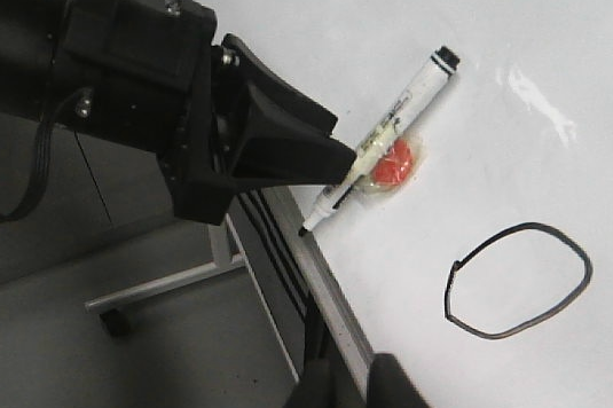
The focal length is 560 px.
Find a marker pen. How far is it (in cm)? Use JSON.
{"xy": [441, 67], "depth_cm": 29.0}
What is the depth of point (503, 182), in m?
0.281
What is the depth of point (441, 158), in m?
0.307
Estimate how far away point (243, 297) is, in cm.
134.1
